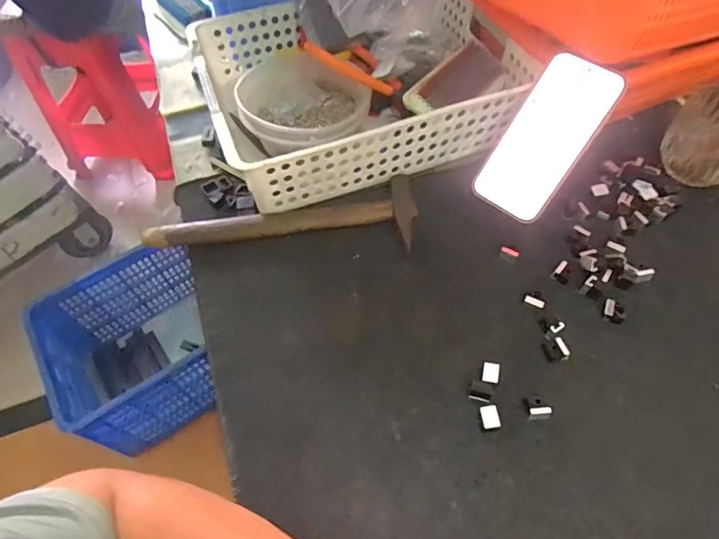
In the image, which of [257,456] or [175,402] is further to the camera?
[175,402]

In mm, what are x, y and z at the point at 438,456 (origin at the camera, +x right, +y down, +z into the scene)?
(61, 144, 362)

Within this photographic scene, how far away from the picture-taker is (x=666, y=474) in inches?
13.87

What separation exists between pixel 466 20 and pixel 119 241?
1240mm

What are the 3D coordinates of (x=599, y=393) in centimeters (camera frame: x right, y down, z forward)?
(19.6, 10.1, 38.4)

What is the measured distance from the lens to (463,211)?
0.481 meters

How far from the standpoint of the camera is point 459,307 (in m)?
0.427

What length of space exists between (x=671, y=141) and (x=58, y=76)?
1593mm

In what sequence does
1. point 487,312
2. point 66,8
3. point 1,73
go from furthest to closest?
point 1,73 > point 66,8 > point 487,312

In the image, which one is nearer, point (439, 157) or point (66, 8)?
point (439, 157)

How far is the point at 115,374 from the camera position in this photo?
1220 mm

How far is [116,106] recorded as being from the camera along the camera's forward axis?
144.1 centimetres

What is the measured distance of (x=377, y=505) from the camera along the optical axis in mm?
347

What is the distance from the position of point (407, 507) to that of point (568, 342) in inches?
7.56

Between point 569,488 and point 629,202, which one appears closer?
point 569,488

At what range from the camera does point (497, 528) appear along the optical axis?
334 millimetres

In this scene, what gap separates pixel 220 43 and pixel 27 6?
0.901 m

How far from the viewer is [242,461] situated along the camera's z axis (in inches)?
14.44

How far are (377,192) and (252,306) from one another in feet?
0.593

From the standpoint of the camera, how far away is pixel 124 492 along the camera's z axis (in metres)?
0.295

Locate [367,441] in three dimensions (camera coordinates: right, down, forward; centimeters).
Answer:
(0.6, 13.7, 37.5)

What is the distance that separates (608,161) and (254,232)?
381 mm

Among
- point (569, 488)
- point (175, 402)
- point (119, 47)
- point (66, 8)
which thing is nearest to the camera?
point (569, 488)
